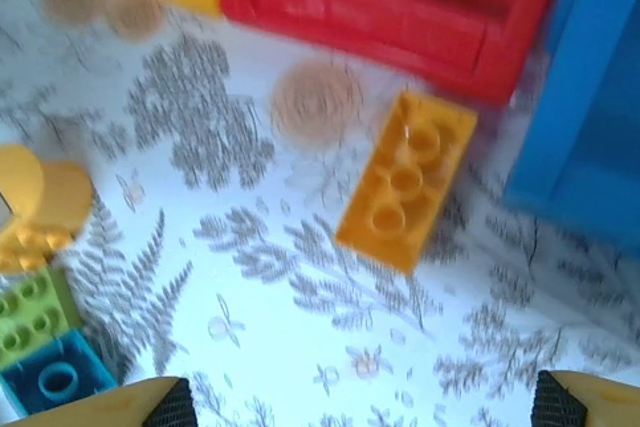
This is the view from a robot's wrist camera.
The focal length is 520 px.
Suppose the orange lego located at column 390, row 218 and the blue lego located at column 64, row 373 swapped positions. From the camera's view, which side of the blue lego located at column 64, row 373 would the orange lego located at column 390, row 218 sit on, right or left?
Left
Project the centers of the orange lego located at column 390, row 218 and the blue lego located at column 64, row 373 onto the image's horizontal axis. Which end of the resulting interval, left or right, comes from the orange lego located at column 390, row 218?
Right
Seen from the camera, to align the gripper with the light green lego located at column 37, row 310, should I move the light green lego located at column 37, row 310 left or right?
Right
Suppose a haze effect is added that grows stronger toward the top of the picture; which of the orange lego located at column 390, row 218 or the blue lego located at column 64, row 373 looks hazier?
The orange lego
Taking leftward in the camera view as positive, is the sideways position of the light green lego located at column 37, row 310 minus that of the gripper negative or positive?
Positive
